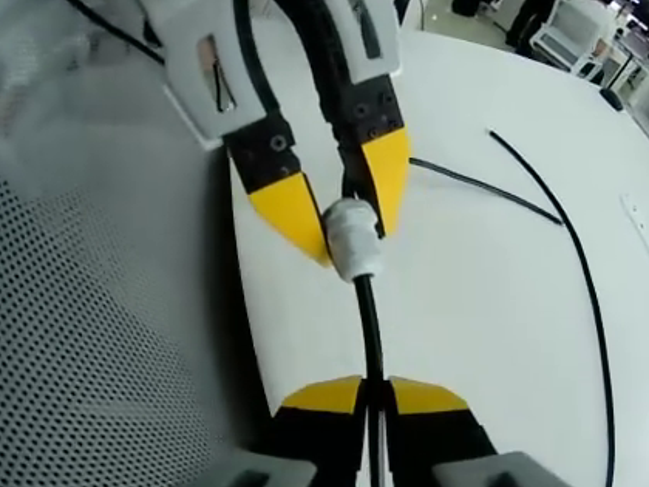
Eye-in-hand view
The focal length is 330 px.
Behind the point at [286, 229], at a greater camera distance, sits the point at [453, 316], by 116 mm.
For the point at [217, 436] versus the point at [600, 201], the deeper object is the point at [600, 201].
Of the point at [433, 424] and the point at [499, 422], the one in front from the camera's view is the point at [433, 424].
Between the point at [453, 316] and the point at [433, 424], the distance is 176 mm.
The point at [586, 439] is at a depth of 182 mm.
